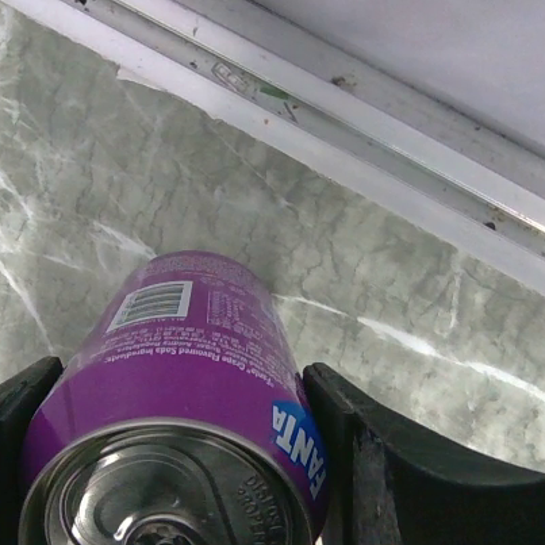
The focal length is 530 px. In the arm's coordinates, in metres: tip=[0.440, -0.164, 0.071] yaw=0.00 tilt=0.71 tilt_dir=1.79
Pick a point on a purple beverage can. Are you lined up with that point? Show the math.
Purple beverage can: at (173, 453)
Going straight down, the gripper lands at: (195, 367)
Gap right in the image ≈ 0.008 m (measured in the arm's xy plane; from this camera angle, the point appears left of the landing spot)
Gap up in the image ≈ 0.002 m
Image right, in the arm's axes = (cos(yaw), sin(yaw)) = (cos(0.00), sin(0.00)) = (1.000, 0.000)
Image up, in the arm's axes = (-sin(yaw), cos(yaw)) = (0.000, 1.000)
Move = gap right · image right + gap up · image up = 0.008 · (1.000, 0.000) + 0.002 · (0.000, 1.000) = (0.008, 0.002) m
Goal = tip + move = (0.440, -0.164) + (0.008, 0.002) = (0.448, -0.162) m
Length of the move = √(0.008² + 0.002²) = 0.008 m
Lined up (within 0.02 m)? 0.008 < 0.02, so yes
